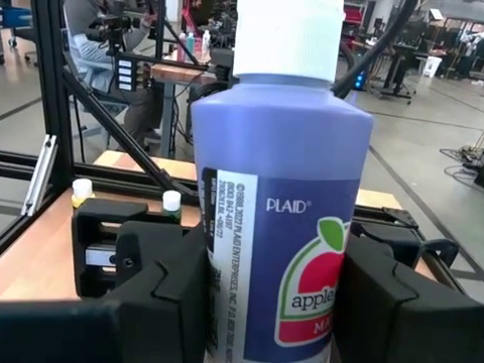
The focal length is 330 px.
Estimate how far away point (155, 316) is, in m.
0.050
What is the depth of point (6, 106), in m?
3.049
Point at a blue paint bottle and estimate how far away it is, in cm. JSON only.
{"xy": [282, 135], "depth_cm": 6.9}
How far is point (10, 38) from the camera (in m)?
4.507
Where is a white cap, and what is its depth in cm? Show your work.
Location: (289, 29)
Opposite edges: (236, 35), (339, 41)
Size in the image = √((339 - 236)² + (41 - 35)²) = 103 px
True size ≈ 2.5 cm
Distance = focal length · true size / size in the image = 330 · 2.5 / 103 = 8.0 cm
